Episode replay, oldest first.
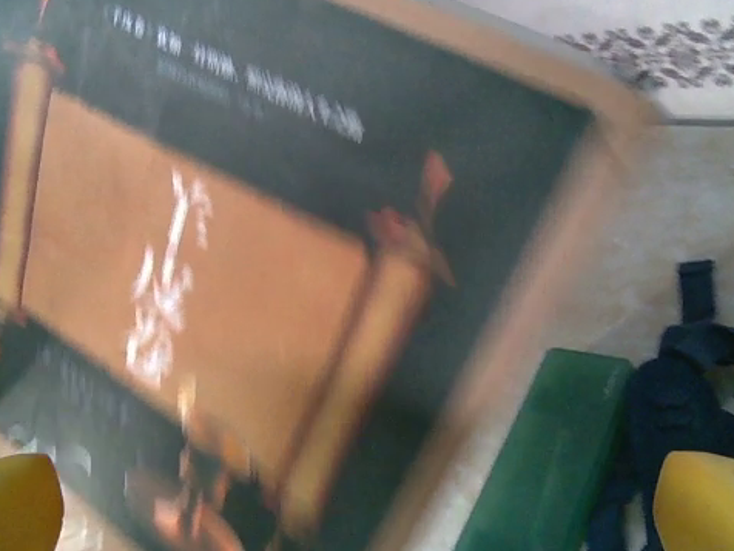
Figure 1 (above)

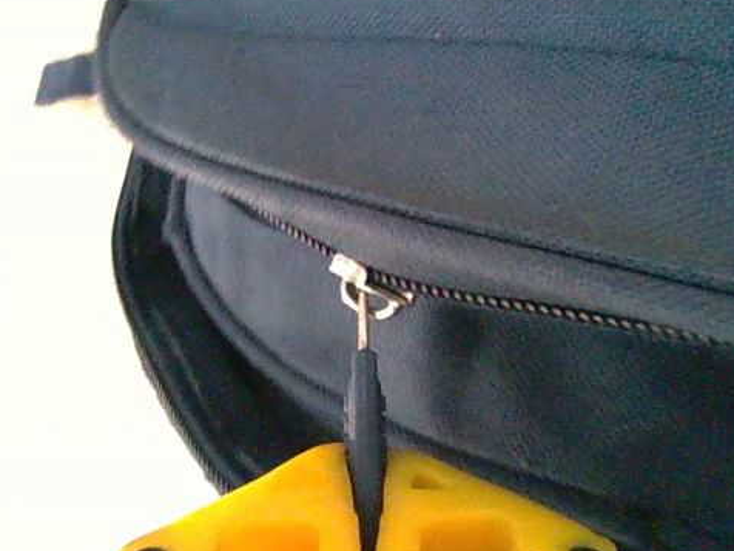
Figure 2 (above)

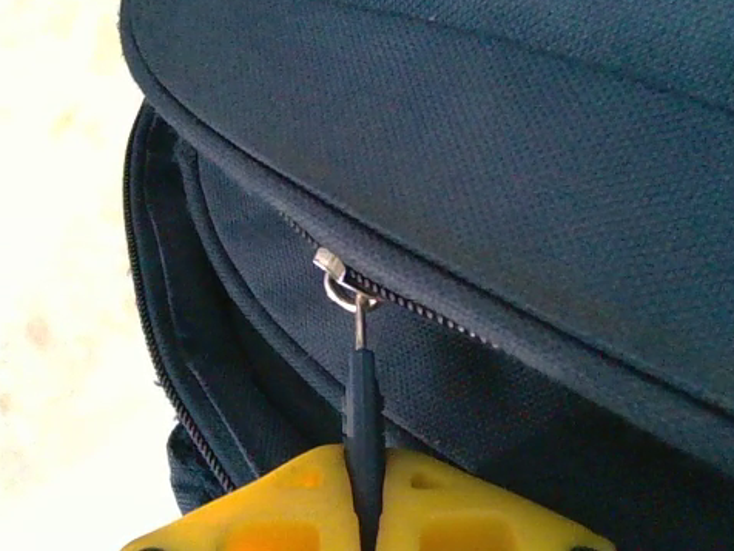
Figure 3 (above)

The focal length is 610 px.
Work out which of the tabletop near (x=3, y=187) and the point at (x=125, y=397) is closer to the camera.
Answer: The point at (x=125, y=397).
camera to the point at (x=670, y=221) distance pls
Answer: 66 mm.
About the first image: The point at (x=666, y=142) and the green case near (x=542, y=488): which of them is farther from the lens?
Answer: The point at (x=666, y=142).
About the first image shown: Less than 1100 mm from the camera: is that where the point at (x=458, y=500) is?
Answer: Yes.
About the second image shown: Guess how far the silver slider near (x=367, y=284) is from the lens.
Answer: 94 mm.
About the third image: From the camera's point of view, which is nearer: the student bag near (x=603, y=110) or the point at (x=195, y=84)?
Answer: The student bag near (x=603, y=110).
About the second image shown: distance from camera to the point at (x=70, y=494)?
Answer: 243 mm.
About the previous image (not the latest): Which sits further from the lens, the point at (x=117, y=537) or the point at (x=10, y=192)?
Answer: The point at (x=10, y=192).
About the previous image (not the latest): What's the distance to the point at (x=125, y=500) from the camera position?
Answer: 228 mm.
